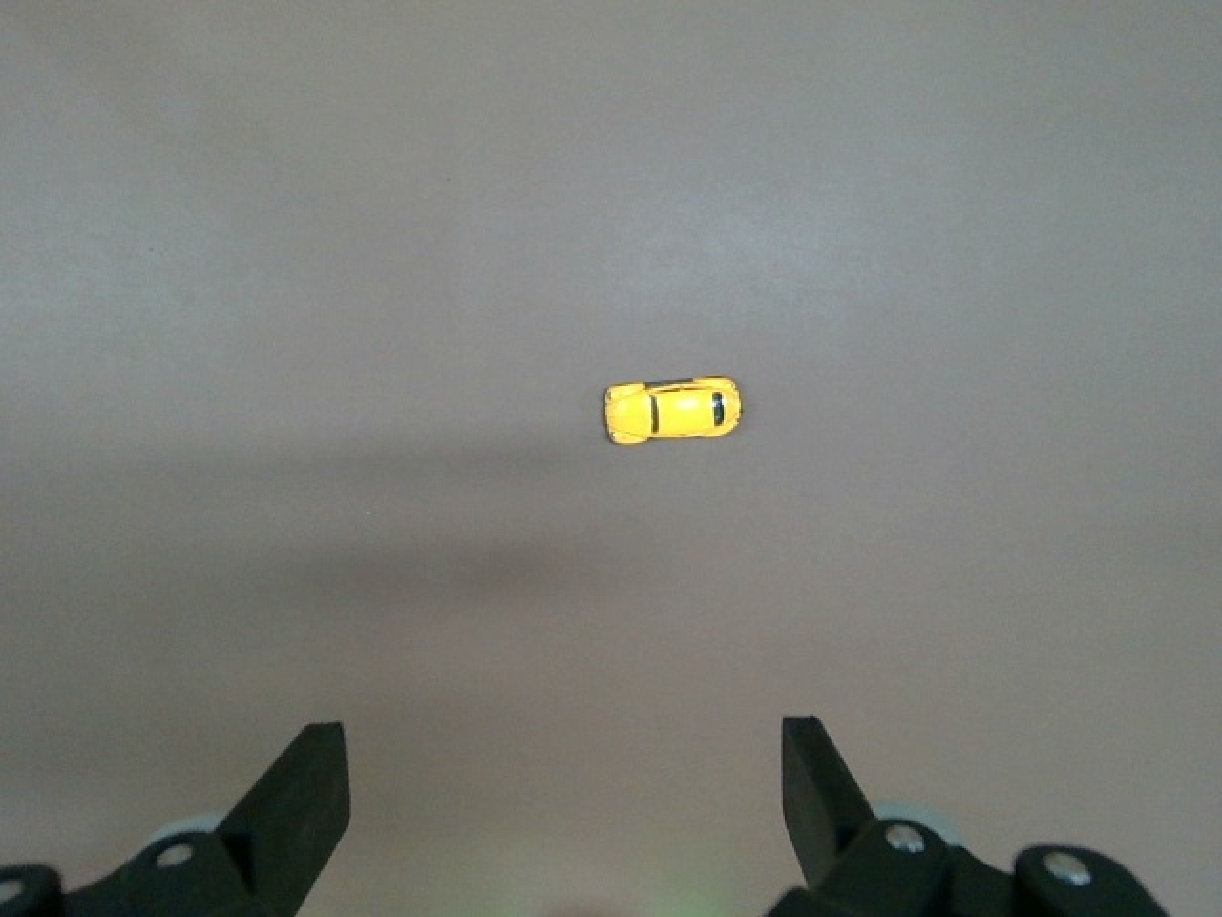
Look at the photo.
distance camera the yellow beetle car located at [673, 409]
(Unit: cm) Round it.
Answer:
56 cm
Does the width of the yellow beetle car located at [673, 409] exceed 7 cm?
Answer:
No
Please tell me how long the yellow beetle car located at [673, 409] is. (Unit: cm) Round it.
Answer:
11 cm
